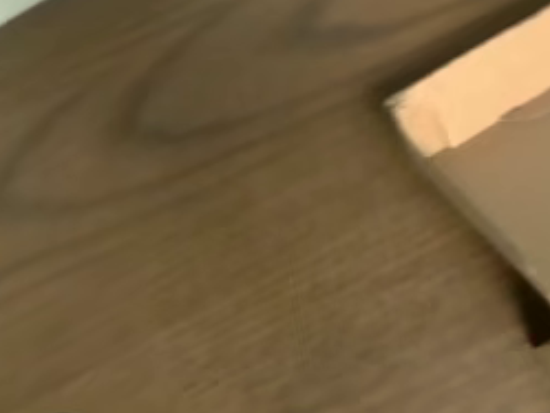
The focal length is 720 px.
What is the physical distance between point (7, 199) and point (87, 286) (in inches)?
2.78

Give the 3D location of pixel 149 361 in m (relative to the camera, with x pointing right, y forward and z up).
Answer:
(-0.064, 0.371, -0.079)

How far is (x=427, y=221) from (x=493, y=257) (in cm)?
3.7

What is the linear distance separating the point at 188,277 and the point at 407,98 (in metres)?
0.145

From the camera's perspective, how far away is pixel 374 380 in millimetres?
352

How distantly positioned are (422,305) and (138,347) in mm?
147

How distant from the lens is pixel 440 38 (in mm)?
393

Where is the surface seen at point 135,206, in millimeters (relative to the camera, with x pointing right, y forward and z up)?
(-75, 394, 0)

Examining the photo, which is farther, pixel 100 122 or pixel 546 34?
pixel 100 122

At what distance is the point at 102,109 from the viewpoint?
41.2cm

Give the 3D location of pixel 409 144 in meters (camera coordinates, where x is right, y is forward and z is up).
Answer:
(0.068, 0.360, 0.031)

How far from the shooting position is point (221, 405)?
360 millimetres

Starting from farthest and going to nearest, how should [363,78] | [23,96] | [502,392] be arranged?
[23,96], [363,78], [502,392]

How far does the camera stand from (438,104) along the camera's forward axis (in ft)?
1.148

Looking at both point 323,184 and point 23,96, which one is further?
point 23,96

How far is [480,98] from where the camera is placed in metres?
0.355

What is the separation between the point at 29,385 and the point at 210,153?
0.154 metres

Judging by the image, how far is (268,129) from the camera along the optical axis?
39.4 centimetres

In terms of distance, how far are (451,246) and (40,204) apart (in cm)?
22.4

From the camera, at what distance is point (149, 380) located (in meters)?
0.368

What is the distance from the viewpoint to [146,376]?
0.369 m

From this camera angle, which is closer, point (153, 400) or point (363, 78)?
point (153, 400)

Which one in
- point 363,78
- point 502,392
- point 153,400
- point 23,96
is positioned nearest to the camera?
point 502,392
